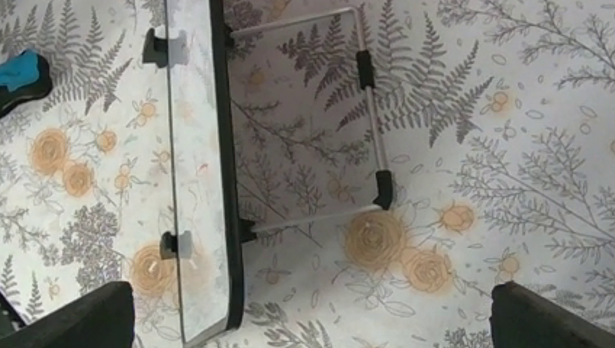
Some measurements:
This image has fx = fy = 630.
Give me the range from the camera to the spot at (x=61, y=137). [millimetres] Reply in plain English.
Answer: The spot at (x=61, y=137) sits about 527mm away.
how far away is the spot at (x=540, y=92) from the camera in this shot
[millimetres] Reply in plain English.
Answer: About 406mm.
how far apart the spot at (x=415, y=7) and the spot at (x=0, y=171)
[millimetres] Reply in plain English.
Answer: 370mm or so.
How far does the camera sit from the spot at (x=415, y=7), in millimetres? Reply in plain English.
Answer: Close to 448mm.
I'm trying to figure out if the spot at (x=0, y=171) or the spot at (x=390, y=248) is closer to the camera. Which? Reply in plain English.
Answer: The spot at (x=390, y=248), I think.
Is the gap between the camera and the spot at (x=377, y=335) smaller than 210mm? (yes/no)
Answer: no
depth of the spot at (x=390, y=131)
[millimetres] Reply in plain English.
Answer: 434mm from the camera.
